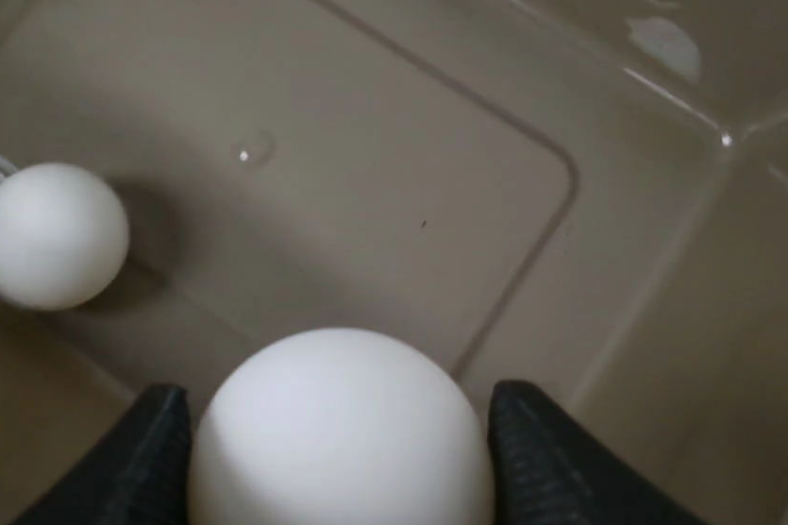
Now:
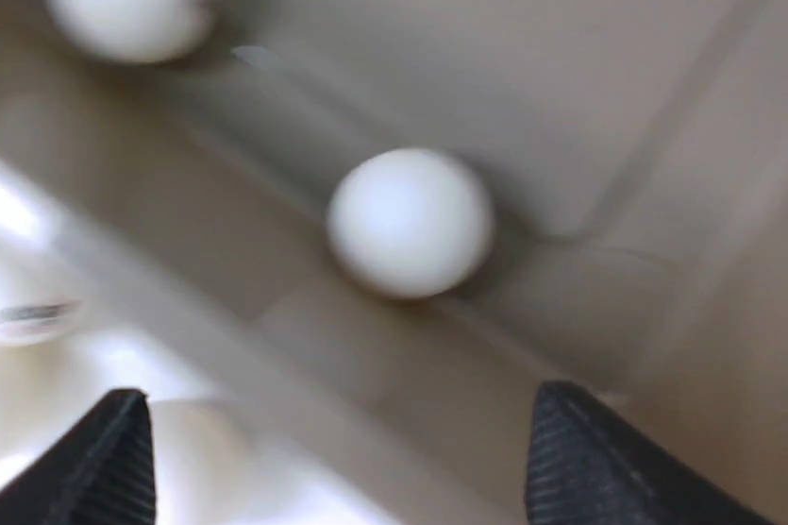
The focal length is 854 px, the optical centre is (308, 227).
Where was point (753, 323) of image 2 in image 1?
hidden
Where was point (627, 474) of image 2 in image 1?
on the gripper
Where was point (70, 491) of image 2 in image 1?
on the gripper
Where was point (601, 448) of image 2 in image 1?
on the gripper
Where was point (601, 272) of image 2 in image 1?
hidden
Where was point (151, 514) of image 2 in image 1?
on the gripper
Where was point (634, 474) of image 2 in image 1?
on the gripper
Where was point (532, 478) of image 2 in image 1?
on the gripper
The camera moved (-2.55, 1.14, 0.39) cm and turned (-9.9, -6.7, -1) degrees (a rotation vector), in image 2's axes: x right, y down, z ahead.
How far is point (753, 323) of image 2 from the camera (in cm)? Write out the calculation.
Same point in image 1: hidden, so can't triangulate
Depth by eye ≈ 22.1 cm
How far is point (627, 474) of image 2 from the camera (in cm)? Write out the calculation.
Same point in image 1: it moves with the camera, so can't triangulate
Depth by eye ≈ 8.9 cm
